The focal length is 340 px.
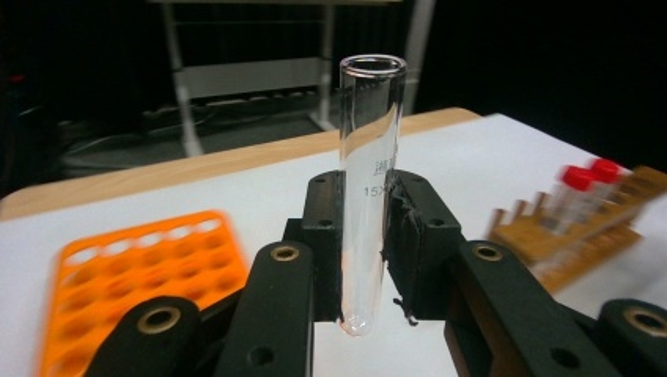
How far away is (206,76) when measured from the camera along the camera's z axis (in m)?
1.657

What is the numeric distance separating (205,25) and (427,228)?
198.9 cm

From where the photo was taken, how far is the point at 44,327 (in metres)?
0.205

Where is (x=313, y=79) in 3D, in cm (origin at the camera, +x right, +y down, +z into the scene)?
(-11.3, -62.4, 193.5)

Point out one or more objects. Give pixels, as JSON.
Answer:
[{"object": "empty glass tube", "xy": [370, 189]}]

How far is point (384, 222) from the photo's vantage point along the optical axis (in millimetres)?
86

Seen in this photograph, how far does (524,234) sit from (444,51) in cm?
142.5

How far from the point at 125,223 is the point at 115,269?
0.122 metres

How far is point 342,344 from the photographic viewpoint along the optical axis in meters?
0.260

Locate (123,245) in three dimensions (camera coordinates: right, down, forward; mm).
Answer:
(-171, 46, 276)

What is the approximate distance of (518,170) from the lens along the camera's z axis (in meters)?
0.503

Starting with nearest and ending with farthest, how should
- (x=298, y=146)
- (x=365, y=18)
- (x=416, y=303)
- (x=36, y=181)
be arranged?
(x=416, y=303)
(x=298, y=146)
(x=36, y=181)
(x=365, y=18)

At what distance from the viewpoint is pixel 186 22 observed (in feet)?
5.469

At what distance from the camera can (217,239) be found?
28.1 cm

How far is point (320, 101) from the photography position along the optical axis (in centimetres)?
196.5

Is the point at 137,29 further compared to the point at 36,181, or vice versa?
the point at 137,29

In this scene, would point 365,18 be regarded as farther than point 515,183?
Yes

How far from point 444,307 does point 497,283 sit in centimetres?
2.1
